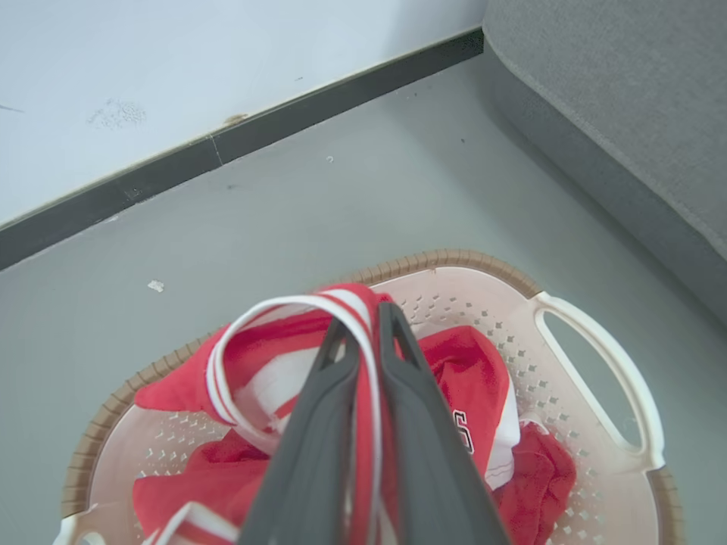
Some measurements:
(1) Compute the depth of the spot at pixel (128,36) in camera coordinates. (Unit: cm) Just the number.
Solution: 28.4
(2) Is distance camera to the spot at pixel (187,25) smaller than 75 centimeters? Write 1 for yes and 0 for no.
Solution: 1
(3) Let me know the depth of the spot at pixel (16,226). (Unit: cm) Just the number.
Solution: 34.9
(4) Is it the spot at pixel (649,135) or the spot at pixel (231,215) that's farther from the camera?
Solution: spot at pixel (231,215)
